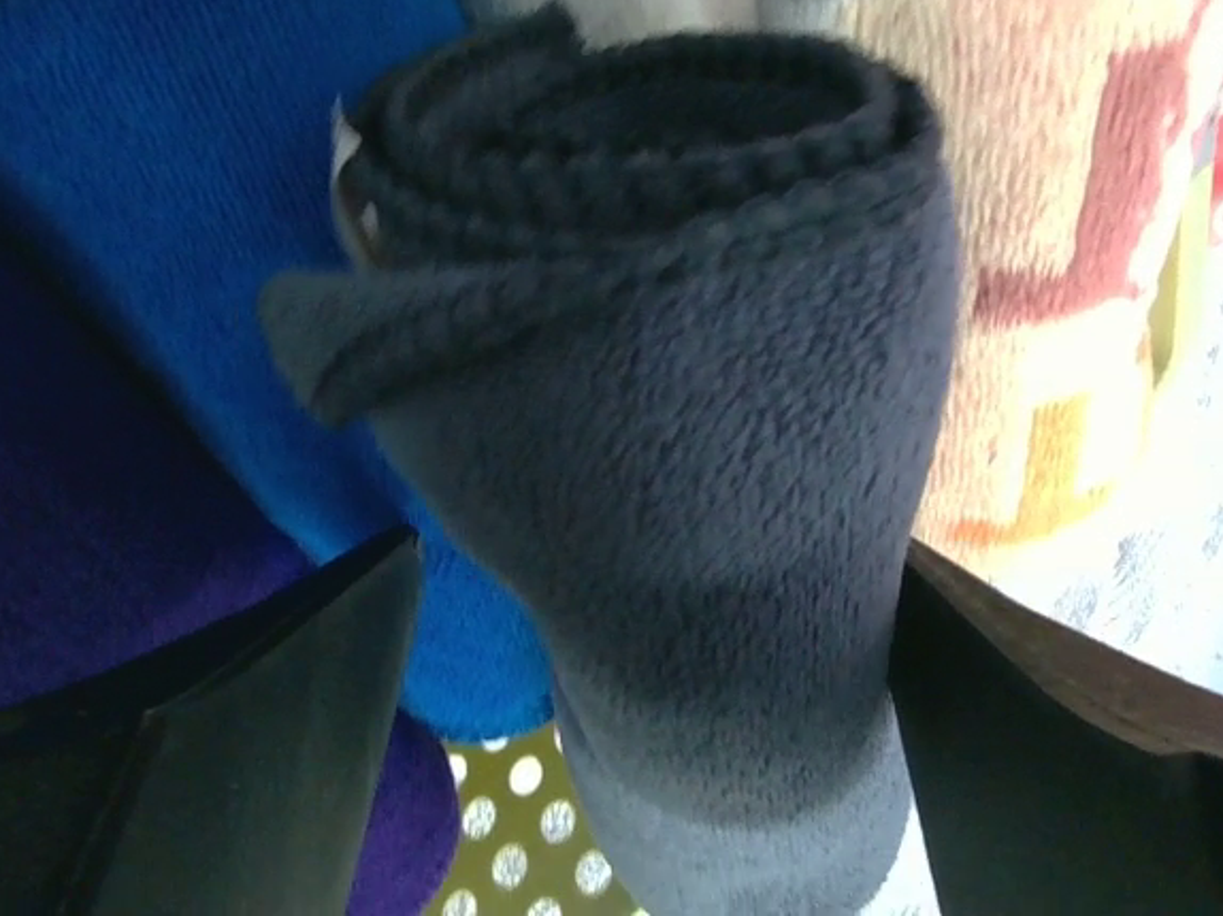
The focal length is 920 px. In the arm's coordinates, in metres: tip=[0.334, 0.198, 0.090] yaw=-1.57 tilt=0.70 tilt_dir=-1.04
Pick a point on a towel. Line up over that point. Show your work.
Towel: pixel (103, 79)
Spot straight below the gripper: (653, 533)
Offset right in the picture: about -0.055 m
Offset up in the picture: about 0.071 m
Picture right, in the arm's axes = (cos(yaw), sin(yaw)) = (cos(-1.57), sin(-1.57)) = (0.001, -1.000)
Picture up, in the arm's axes = (-sin(yaw), cos(yaw)) = (1.000, 0.001)
Move = offset right * picture right + offset up * picture up = -0.055 * (0.001, -1.000) + 0.071 * (1.000, 0.001) = (0.071, 0.055) m
Target = tip + move = (0.334, 0.198) + (0.071, 0.055) = (0.405, 0.253) m
Distance to move = sqrt(0.071^2 + 0.055^2) = 0.090 m
Lined up to begin with (within 0.02 m)? 0.090 >= 0.02, so no
